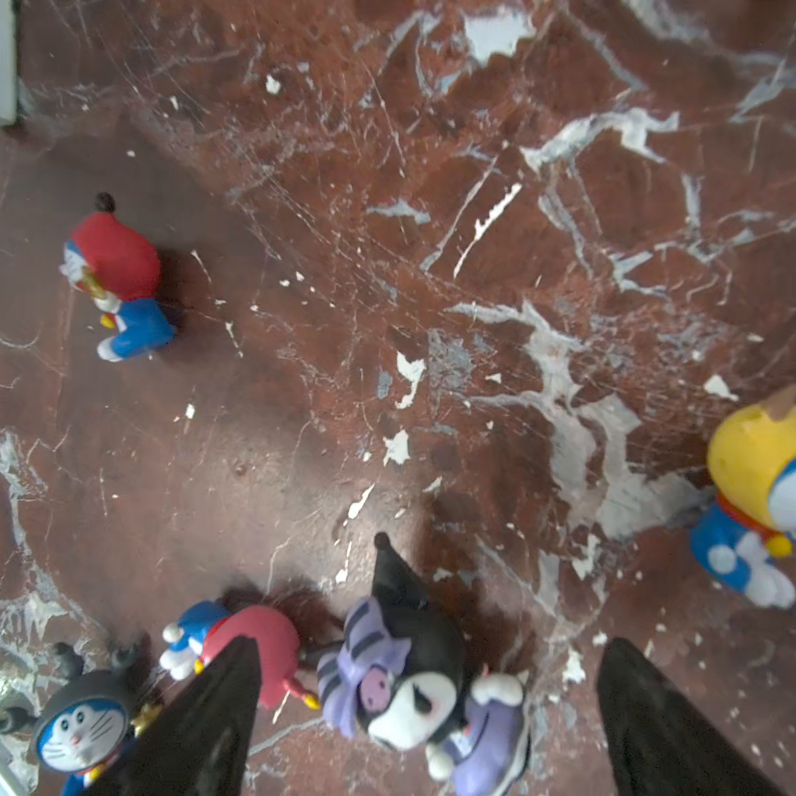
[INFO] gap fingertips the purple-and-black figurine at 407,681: 0.6 inches
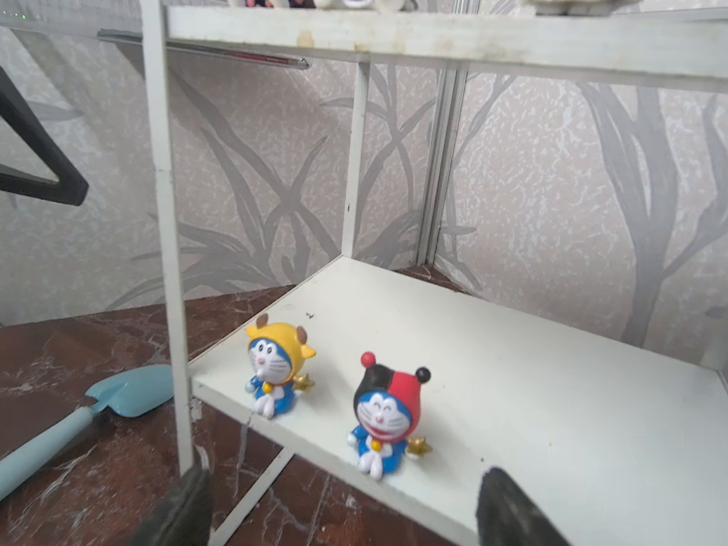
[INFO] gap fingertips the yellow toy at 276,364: 4.2 inches
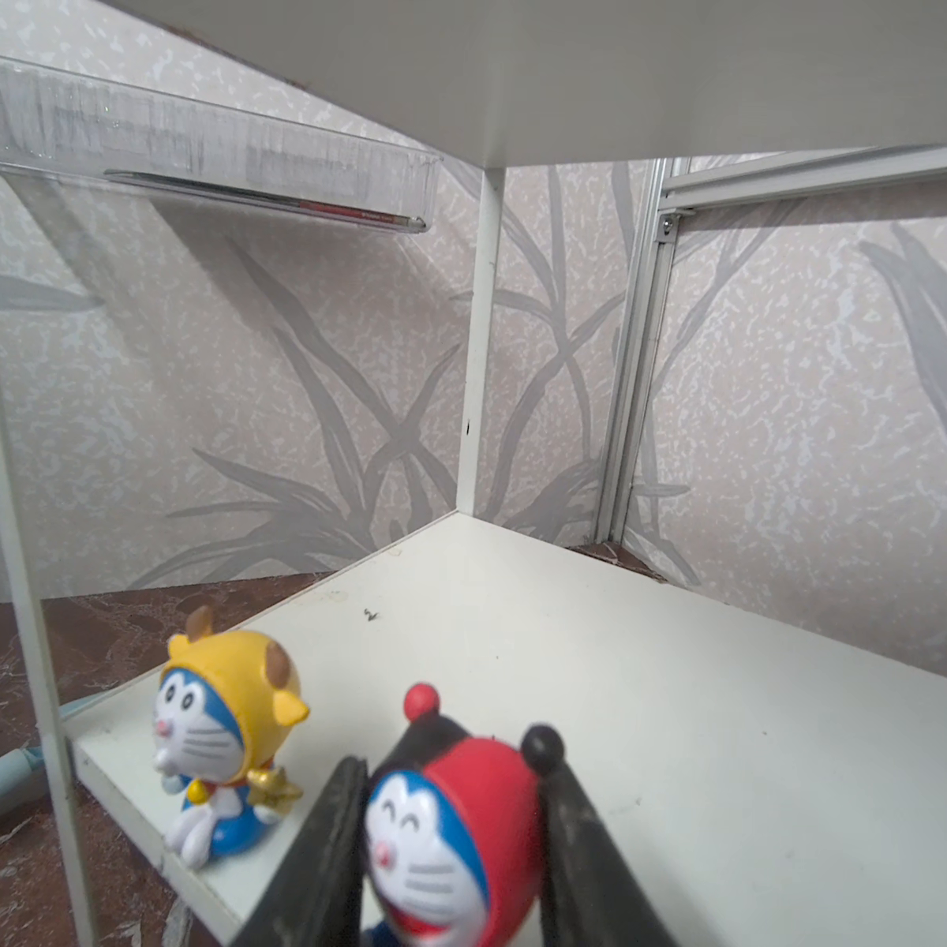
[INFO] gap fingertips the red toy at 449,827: 0.9 inches
